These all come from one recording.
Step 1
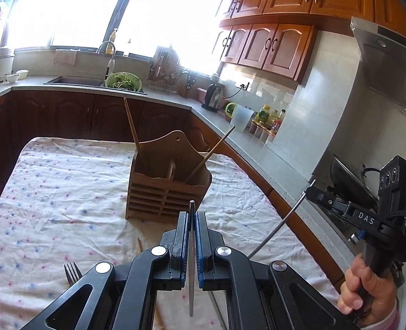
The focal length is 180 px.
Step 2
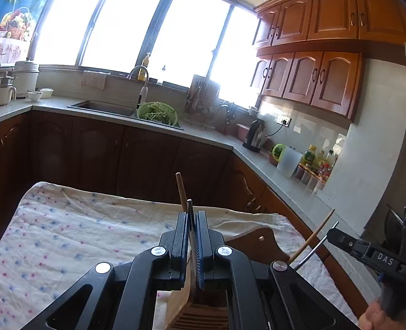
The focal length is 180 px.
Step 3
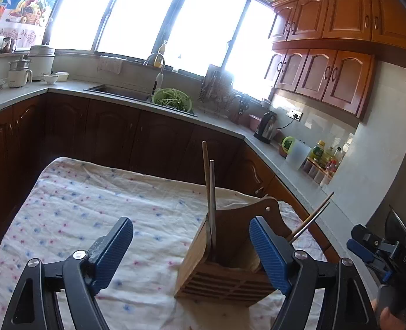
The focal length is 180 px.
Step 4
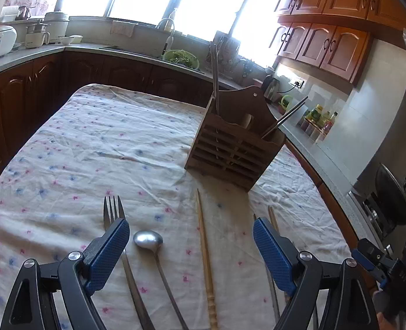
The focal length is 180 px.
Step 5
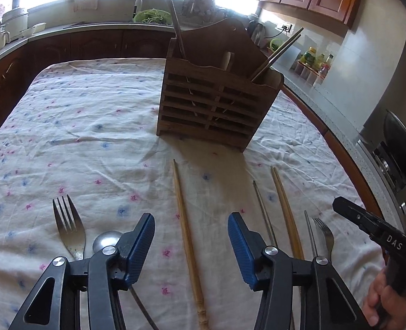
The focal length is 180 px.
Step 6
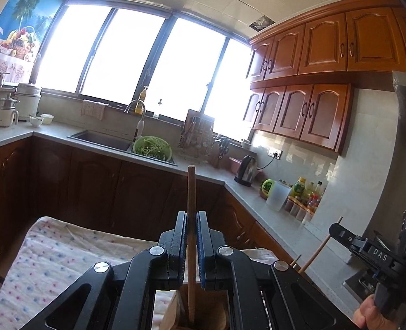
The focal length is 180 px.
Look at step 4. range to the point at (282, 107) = 112.5 centimeters
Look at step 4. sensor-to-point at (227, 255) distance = 22.0 centimeters
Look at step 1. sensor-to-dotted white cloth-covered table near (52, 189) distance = 29.4 centimeters
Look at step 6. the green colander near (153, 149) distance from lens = 130.5 centimeters
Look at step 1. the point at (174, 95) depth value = 150.8 centimeters
